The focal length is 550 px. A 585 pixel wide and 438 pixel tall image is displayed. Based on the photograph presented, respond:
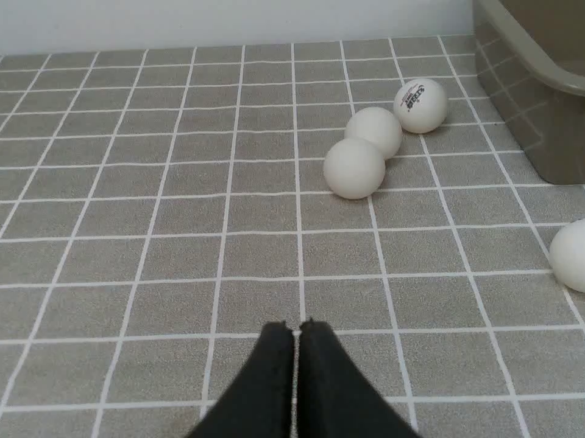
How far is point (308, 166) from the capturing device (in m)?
0.394

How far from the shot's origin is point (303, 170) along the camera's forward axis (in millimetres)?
391

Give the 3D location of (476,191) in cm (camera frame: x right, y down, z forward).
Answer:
(12.2, -1.8, 36.9)

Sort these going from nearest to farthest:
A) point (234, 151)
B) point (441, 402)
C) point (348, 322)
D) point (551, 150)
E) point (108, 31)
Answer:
point (441, 402), point (348, 322), point (551, 150), point (234, 151), point (108, 31)

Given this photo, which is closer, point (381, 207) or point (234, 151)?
point (381, 207)

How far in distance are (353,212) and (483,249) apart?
8.2cm

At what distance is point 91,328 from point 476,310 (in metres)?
0.205

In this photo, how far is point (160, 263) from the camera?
0.325 meters

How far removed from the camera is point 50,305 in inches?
11.90

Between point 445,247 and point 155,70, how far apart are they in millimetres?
320

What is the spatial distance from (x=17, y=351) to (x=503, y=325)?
250mm

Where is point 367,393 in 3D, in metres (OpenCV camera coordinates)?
(0.012, 0.027, 0.086)

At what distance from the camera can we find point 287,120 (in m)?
0.440

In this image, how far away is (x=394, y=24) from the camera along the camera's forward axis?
0.554 m

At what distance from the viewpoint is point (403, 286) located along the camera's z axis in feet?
1.011

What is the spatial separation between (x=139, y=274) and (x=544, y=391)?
0.220 meters

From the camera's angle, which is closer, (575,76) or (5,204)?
(575,76)

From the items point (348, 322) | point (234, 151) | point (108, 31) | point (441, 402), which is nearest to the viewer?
point (441, 402)

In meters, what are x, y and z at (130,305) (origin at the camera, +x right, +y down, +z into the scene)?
(-0.089, 0.048, 0.301)

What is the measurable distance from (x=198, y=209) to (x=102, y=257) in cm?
6.8

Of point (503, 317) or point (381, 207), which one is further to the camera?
point (381, 207)

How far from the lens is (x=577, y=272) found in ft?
0.935

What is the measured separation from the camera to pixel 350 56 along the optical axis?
0.520m
